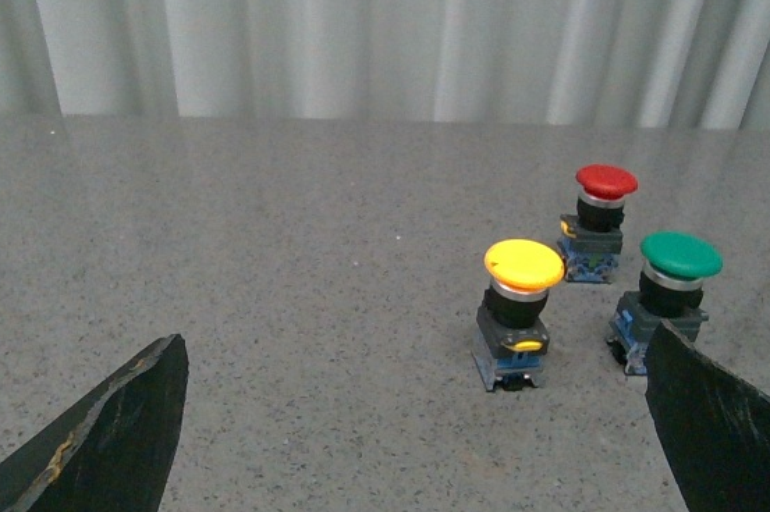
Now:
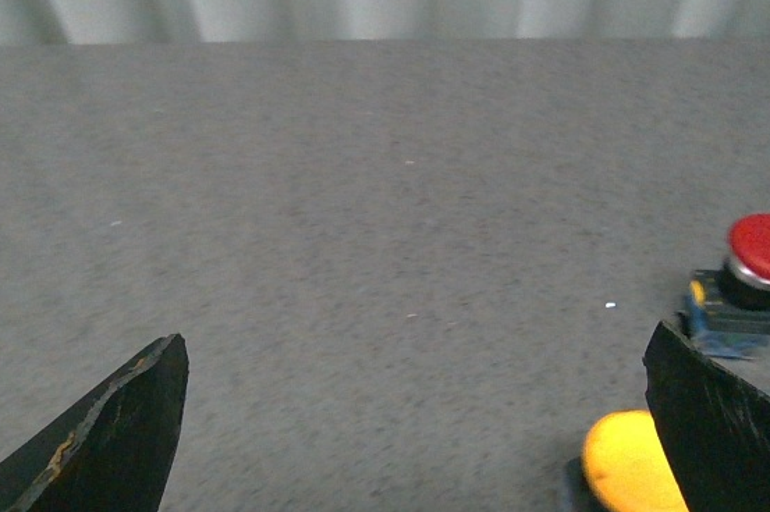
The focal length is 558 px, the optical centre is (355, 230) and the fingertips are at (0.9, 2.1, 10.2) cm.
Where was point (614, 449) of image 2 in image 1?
[504, 251]
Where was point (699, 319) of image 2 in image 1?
[569, 246]
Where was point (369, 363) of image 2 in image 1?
[325, 290]
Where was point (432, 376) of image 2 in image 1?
[375, 296]
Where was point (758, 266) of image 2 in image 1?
[596, 187]
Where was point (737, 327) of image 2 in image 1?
[593, 247]
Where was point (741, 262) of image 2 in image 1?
[586, 188]
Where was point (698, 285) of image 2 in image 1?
[564, 223]
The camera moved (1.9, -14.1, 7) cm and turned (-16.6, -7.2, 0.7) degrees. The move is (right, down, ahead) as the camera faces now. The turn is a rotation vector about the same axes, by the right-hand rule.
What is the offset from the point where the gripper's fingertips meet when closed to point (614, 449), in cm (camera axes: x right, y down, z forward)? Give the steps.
Match in image 1: (504, 251)
Lens distortion: small
Without the rotation = (504, 251) rotated by (16.6, 7.2, -0.7) degrees = (588, 81)
Shift in y = 81 − 449 = -368 px
Pixels from centre = 81 − 230 = -149 px
Depth = (focal length × move down − pixels from centre × move ahead) ÷ shift = (558 × (-14.1) − (-149) × 7) ÷ (-368) = (-7867.8 − (-1043)) ÷ (-368) = -6824.8 ÷ (-368) = 18.5 cm
Right of the camera = (x − centre x) × depth ÷ focal length = (614 − 355) × 18.5 ÷ 558 = 8.6 cm
Down from the camera = (y − centre y) × depth ÷ focal length = (449 − 230) × 18.5 ÷ 558 = 7.3 cm
Offset = (right, down, depth) − fingertips = (8.6, 7.3, 18.5) − (0.9, 2.1, 10.2) = (7.7, 5.2, 8.3) cm
Between the fingers? no
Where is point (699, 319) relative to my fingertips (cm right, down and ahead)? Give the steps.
Match in image 1: (569, 246)
Lens distortion: small
Without the rotation = (569, 246) rotated by (16.6, 7.2, -0.7) degrees = (663, 73)
Shift in y = 73 − 319 = -246 px
Pixels from centre = 73 − 230 = -157 px
Depth = (focal length × move down − pixels from centre × move ahead) ÷ shift = (558 × (-14.1) − (-157) × 7) ÷ (-246) = (-7867.8 − (-1099)) ÷ (-246) = -6768.8 ÷ (-246) = 27.5 cm
Right of the camera ≈ 17.2 cm
Down from the camera ≈ 4.4 cm
Offset = (right, down, depth) − fingertips = (17.2, 4.4, 27.5) − (0.9, 2.1, 10.2) = (16.3, 2.3, 17.3) cm
Between the fingers? no
